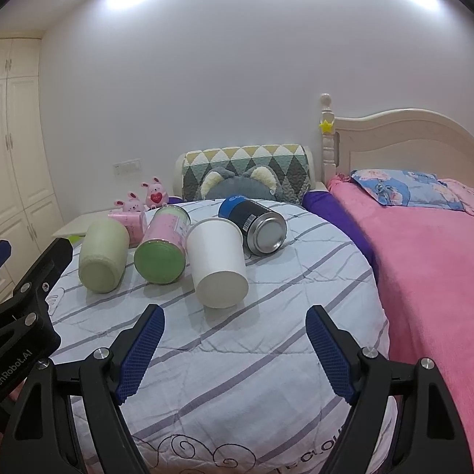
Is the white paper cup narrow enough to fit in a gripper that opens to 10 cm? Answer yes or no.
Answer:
Yes
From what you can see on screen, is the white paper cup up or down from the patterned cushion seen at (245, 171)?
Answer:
down
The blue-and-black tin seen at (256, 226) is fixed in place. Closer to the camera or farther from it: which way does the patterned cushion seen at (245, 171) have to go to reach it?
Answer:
closer
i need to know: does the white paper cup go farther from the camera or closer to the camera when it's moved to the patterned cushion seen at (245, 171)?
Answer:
farther
